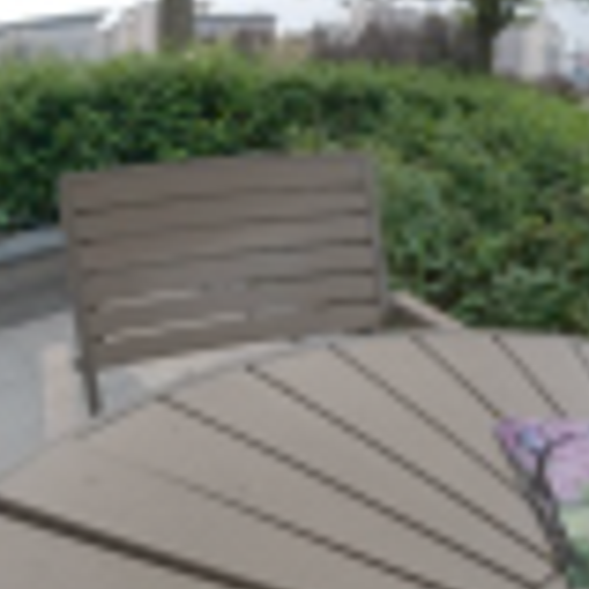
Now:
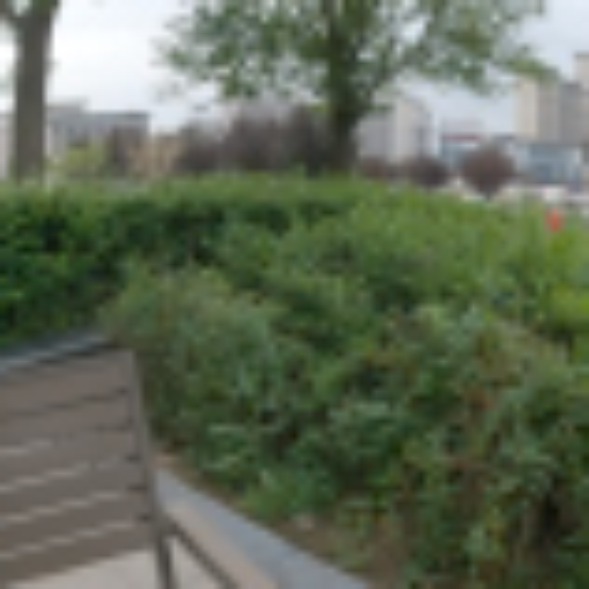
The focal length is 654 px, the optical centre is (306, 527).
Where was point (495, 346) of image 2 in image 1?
out of view
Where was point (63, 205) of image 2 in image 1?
[220, 74]
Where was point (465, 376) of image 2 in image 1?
out of view
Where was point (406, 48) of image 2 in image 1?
out of view
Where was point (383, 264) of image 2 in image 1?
[541, 151]
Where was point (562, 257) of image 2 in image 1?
out of view
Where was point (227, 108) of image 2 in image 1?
[361, 11]
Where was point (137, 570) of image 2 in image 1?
hidden
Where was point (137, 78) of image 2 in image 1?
out of view
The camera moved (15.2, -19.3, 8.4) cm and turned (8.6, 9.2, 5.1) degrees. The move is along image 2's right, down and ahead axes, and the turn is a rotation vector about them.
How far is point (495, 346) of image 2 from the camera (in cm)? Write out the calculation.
Match in image 1: out of view, so can't triangulate
Depth ≈ 181.9 cm
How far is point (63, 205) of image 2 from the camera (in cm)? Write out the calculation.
Match in image 1: (220, 74)
Lens distortion: too large to triangulate
Depth ≈ 293.9 cm
